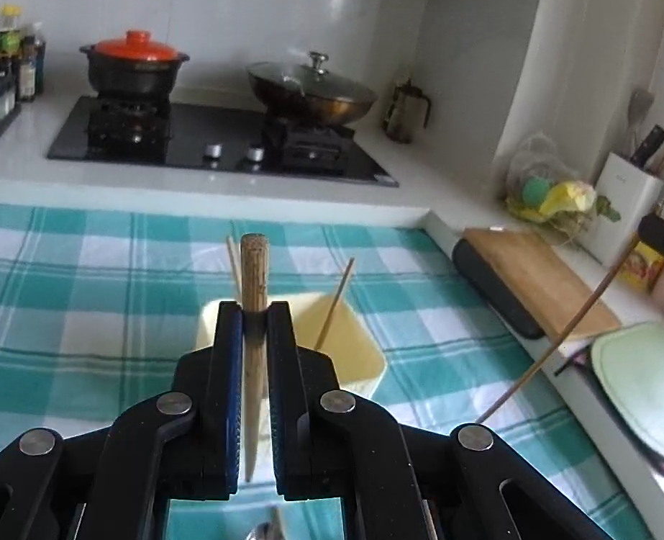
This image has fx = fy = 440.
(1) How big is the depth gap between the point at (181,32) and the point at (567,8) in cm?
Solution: 17.2 cm
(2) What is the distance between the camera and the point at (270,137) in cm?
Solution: 105.4 cm
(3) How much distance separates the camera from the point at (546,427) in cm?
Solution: 57.8 cm
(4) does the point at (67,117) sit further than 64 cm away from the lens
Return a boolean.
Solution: true
